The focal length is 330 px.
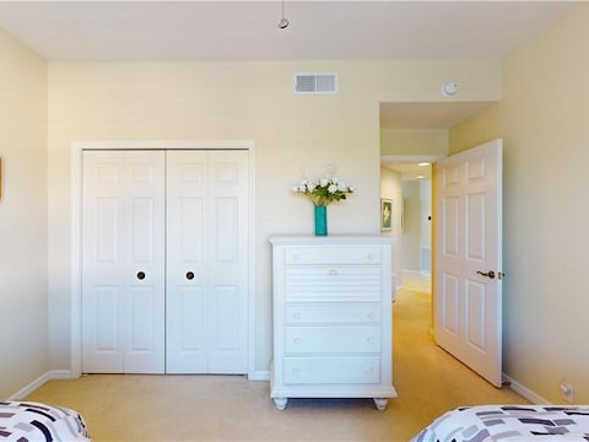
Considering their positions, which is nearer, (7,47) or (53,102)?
(7,47)

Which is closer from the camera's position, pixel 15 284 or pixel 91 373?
pixel 15 284

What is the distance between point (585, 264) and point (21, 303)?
12.8ft

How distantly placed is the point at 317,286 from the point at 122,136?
206 cm

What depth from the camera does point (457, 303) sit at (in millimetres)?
3302

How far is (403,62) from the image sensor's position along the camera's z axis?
2.92 metres

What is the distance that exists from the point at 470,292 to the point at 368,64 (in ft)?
7.15

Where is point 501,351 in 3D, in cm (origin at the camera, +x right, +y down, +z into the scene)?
(164, 105, 284)

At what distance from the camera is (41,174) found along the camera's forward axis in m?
2.59

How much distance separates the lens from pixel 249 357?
2.82m

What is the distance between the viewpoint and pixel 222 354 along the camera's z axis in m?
2.84

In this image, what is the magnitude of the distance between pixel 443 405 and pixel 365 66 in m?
2.72

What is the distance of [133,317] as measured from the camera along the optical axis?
110 inches

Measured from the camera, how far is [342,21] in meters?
2.32

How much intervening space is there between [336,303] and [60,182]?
251 cm

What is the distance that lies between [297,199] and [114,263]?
169 cm

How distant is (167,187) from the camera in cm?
278

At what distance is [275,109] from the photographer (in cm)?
284

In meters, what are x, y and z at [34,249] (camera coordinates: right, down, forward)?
(-2.13, 0.24, 2.52)

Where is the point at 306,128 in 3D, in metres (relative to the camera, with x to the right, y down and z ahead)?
(0.09, -0.79, 2.86)

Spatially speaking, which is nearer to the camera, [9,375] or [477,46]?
[9,375]
